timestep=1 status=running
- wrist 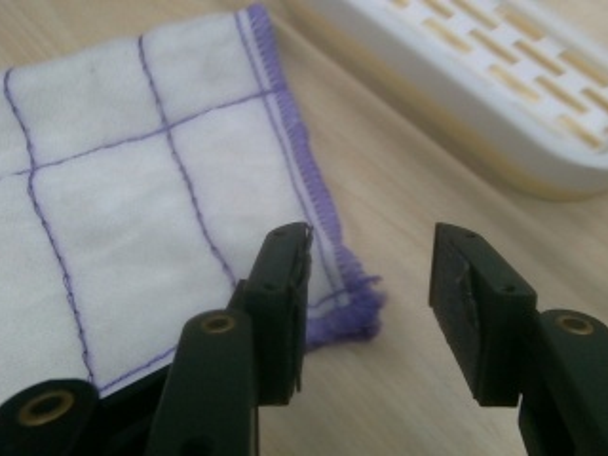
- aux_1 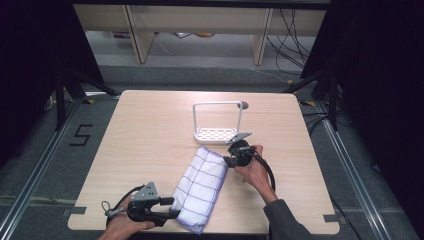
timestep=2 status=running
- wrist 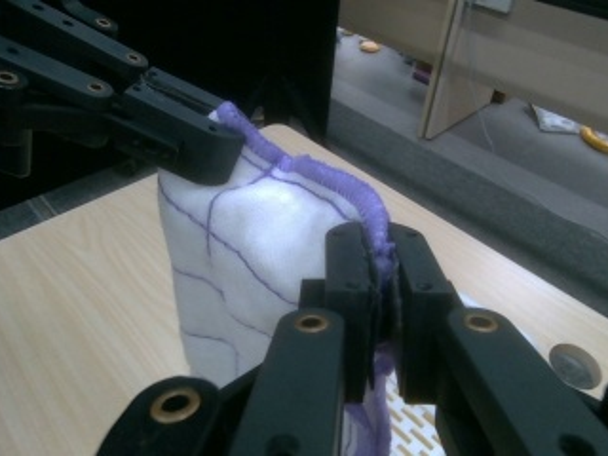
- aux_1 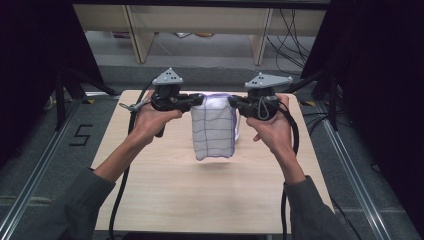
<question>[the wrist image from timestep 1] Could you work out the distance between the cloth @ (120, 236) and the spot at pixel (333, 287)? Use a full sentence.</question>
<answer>From the cloth @ (120, 236) to the spot at pixel (333, 287) it is 7.4cm.</answer>
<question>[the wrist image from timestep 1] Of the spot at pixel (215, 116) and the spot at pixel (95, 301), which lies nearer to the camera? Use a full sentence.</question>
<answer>The spot at pixel (215, 116) and the spot at pixel (95, 301) differ in depth, and the closer of them is the spot at pixel (95, 301).</answer>
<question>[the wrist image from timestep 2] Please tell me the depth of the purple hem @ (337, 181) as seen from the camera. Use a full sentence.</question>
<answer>The camera sees the purple hem @ (337, 181) at a depth of 13.3cm.</answer>
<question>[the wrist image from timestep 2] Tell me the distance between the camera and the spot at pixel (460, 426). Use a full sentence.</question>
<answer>From the lens, the spot at pixel (460, 426) is about 6.7cm away.</answer>
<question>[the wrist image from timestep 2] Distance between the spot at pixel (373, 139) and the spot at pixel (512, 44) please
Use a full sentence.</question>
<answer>The spot at pixel (373, 139) and the spot at pixel (512, 44) are 64.4cm apart.</answer>
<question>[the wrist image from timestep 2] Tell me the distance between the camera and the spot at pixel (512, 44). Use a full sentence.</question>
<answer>Measured from the camera, the spot at pixel (512, 44) is 141.1cm away.</answer>
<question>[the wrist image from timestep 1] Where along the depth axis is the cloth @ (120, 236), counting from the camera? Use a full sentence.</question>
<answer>The distance between the lens and the cloth @ (120, 236) is 14.2cm.</answer>
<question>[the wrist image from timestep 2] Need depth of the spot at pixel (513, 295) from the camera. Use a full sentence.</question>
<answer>In camera coordinates, the spot at pixel (513, 295) has a depth of 45.3cm.</answer>
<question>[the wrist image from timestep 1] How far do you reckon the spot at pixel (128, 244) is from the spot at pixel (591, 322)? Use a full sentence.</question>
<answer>The spot at pixel (591, 322) lies at a distance from the spot at pixel (128, 244) of about 13.1cm.</answer>
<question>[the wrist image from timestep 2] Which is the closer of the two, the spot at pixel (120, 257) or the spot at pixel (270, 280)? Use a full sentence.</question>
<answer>From the camera's viewpoint, the closer of the spot at pixel (120, 257) and the spot at pixel (270, 280) is the spot at pixel (270, 280).</answer>
